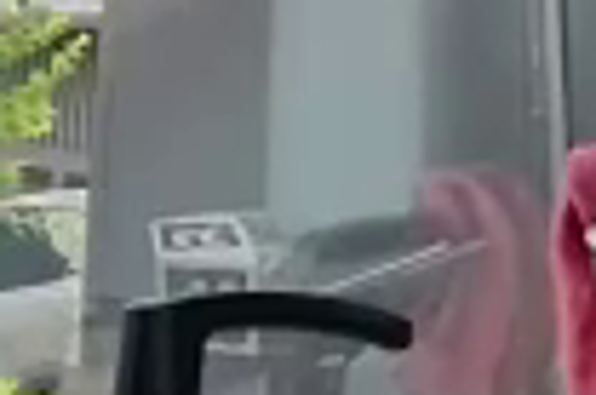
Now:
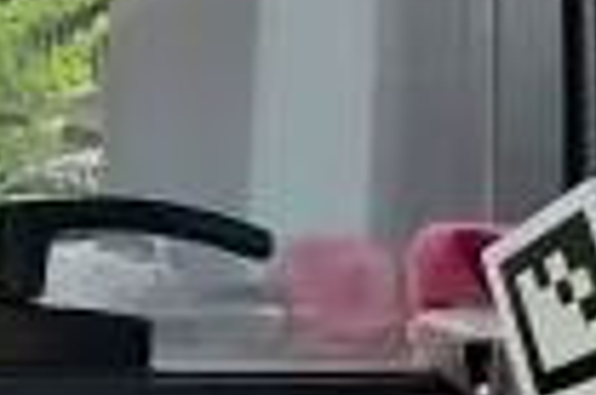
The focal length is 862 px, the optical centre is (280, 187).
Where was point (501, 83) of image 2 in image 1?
[574, 136]
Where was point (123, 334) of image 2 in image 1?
out of view
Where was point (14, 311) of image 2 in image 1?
out of view
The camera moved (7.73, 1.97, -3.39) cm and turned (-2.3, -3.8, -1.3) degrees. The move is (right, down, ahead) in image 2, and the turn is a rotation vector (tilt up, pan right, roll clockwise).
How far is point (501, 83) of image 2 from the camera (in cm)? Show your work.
In image 1: (574, 136)
Lens distortion: too large to triangulate
Estimated depth ≈ 54.1 cm
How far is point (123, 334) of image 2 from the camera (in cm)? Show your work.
In image 1: out of view, so can't triangulate
Estimated depth ≈ 32.3 cm
